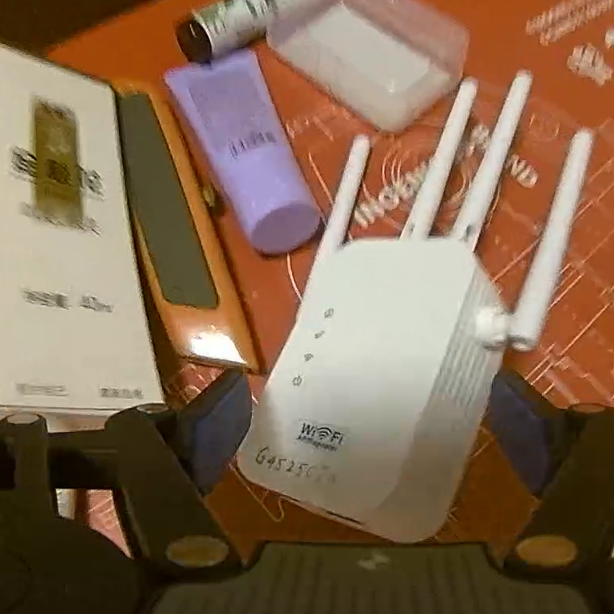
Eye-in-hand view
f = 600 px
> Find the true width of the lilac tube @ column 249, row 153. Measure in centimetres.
3.3 centimeters
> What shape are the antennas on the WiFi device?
They are long, thin rods.
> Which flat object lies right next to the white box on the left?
The orange-edged case with a dark panel
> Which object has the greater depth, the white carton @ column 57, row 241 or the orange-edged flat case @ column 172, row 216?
the orange-edged flat case
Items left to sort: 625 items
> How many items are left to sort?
625 items
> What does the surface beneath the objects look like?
Red-orange with pale printed designs
